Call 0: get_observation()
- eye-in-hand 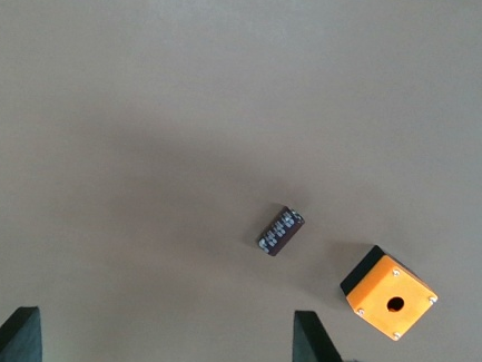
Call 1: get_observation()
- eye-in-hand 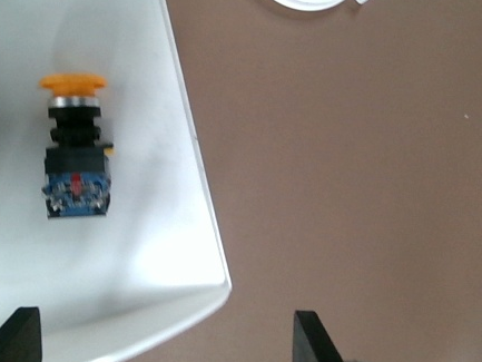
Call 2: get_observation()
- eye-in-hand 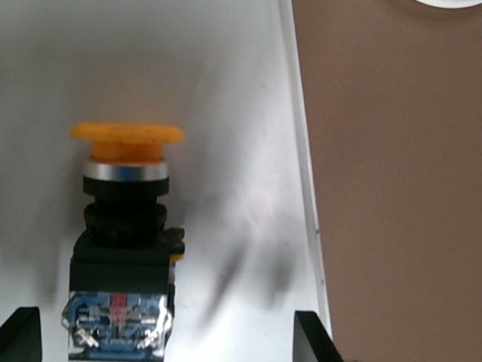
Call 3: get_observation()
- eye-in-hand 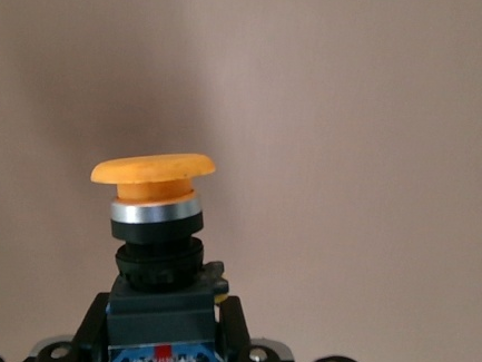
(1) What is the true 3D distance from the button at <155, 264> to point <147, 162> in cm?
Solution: roughly 3.2 cm
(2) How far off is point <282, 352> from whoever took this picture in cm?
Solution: Roughly 16.7 cm.
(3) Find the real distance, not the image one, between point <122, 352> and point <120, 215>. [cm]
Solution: ~4.2 cm
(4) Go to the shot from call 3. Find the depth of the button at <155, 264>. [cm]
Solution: It's 13.4 cm away.
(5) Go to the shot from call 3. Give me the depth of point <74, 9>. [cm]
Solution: It's 30.2 cm away.
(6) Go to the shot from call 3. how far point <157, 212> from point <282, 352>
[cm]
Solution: Roughly 7.7 cm.
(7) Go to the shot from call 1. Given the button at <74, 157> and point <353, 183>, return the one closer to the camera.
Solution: the button at <74, 157>
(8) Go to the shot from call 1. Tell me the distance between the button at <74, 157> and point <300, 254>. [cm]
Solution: It comes to 34.1 cm.
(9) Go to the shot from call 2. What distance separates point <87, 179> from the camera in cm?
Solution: Looks like 14.4 cm.
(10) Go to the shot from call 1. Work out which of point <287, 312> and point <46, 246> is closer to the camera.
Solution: Point <46, 246> is the nearer one.
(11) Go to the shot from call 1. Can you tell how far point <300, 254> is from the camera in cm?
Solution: Its depth is about 51.8 cm.
